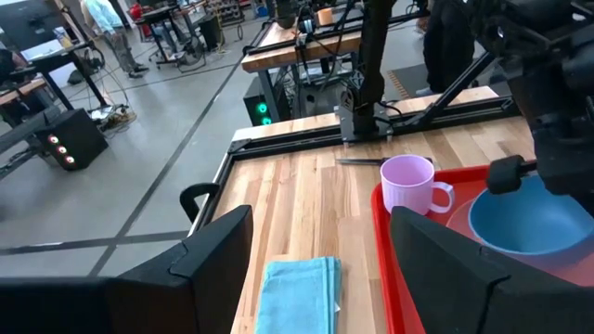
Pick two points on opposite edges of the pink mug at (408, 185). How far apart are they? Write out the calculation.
Real span ≈ 10.9 cm
Opposite edges: (381, 185), (450, 185)
Span in the image = 450 − 381 = 69 px
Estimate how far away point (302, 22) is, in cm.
188.3
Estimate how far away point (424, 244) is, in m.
0.083
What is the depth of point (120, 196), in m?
2.525
